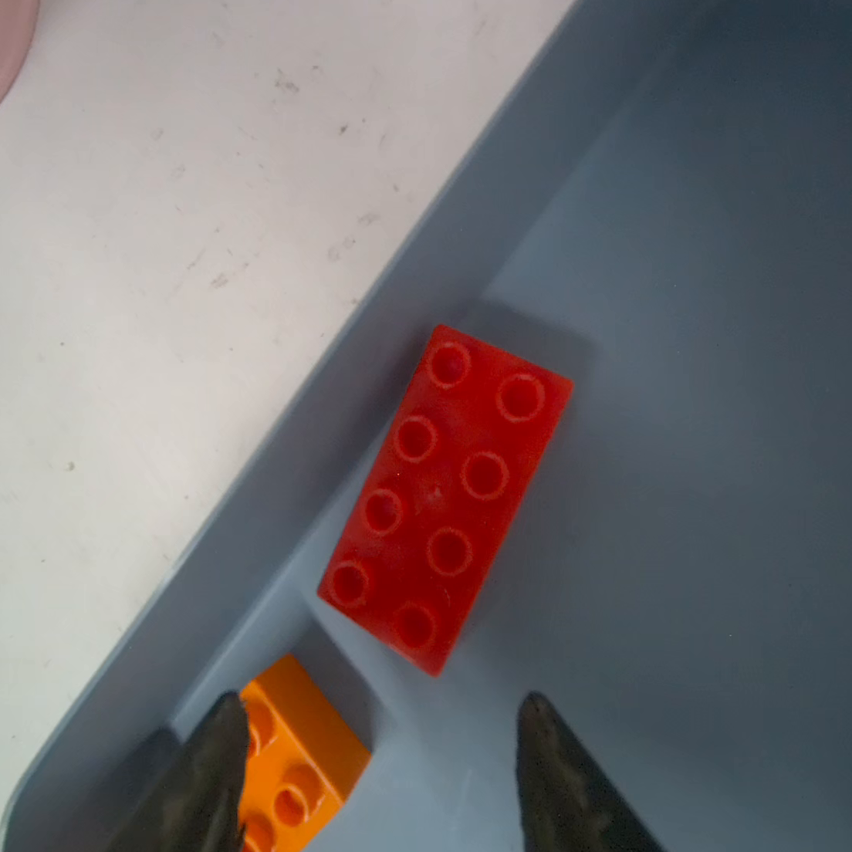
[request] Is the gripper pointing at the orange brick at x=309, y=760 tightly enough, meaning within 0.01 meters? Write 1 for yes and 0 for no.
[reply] 0
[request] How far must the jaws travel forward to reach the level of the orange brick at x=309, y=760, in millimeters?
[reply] 9 millimeters
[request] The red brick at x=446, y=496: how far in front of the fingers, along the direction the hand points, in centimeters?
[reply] 3.1 centimeters
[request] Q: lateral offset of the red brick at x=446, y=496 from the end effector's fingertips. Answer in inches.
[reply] Right 0.6 inches
